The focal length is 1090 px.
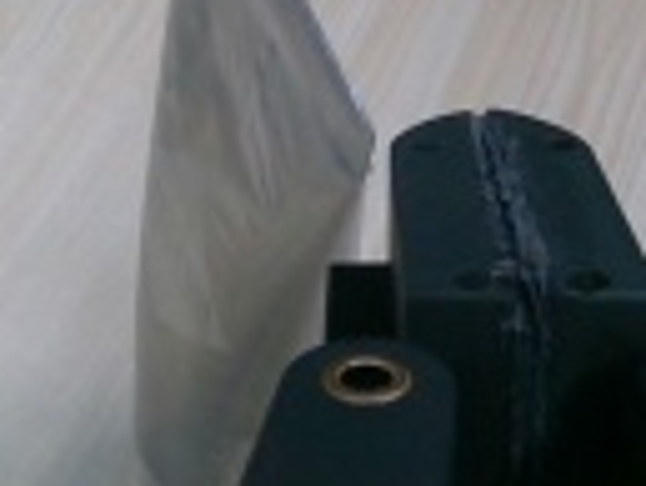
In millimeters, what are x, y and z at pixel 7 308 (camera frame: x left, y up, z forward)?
(72, -14, 259)

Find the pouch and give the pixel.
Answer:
[237, 142]

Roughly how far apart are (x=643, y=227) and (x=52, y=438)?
15.8 centimetres

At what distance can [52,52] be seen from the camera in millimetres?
306

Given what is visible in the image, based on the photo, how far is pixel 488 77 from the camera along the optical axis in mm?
318

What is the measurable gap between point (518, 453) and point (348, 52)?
0.245 m

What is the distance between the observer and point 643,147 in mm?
306

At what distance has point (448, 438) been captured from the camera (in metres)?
0.068

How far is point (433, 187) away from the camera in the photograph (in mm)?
105

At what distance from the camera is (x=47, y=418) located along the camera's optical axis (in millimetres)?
244

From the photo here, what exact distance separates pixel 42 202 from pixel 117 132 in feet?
0.094

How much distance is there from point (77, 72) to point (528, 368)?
0.795ft

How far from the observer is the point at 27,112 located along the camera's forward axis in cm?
29.2

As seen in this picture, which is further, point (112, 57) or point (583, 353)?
point (112, 57)

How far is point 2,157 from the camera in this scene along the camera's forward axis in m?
0.284

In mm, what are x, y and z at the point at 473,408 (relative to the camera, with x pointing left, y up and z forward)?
(-11, -12, 83)
